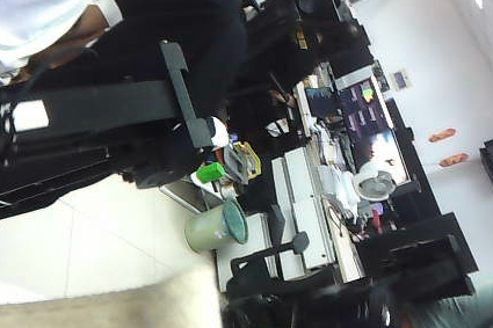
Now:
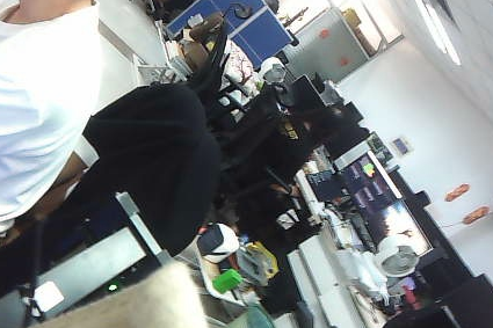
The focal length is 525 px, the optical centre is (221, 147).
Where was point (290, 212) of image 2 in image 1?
[280, 122]
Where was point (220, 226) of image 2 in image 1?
[215, 120]
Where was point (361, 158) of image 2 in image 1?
[363, 82]
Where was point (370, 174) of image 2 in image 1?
[368, 99]
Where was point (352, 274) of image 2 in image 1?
[329, 189]
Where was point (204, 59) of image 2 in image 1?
out of view
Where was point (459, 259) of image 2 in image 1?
[432, 195]
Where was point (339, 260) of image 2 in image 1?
[319, 174]
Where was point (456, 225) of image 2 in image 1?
[433, 165]
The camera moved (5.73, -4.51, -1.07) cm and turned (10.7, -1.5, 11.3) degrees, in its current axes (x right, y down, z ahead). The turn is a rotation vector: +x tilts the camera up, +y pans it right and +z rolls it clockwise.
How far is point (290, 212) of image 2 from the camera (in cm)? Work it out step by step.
Same point in image 1: (280, 122)
Lens distortion: small
With the camera's turn undone = (280, 122) rotated by (-10.7, 1.5, -11.3) degrees = (298, 207)
Parallax in x = 298 − 290 = 8 px, too small to triangulate
Depth ≈ 343.7 cm
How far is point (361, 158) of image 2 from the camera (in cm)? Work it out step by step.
Same point in image 1: (363, 82)
Lens distortion: small
With the camera's turn undone = (363, 82) rotated by (-10.7, 1.5, -11.3) degrees = (370, 152)
Parallax in x = 370 − 361 = 9 px, too small to triangulate
Depth ≈ 362.4 cm
